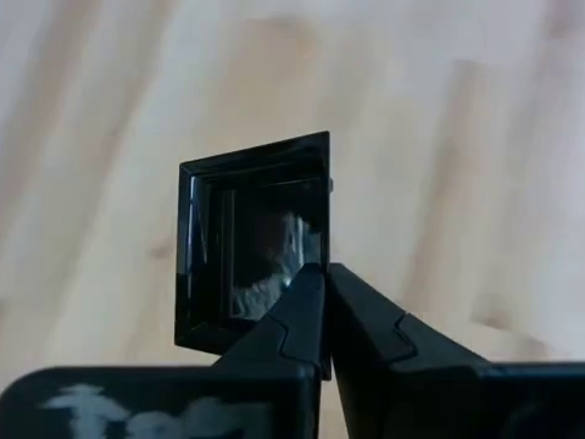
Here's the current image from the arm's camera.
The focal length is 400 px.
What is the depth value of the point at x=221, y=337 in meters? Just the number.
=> 0.126
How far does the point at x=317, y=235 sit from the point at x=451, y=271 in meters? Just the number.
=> 0.134
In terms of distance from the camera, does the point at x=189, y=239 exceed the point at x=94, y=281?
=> No.
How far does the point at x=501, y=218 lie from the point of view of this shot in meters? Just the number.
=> 0.228
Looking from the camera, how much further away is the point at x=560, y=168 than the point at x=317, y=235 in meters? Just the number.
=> 0.114
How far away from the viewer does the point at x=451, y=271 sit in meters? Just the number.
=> 0.223
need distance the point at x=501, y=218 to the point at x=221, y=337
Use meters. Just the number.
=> 0.180
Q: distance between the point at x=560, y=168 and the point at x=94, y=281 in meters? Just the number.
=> 0.275
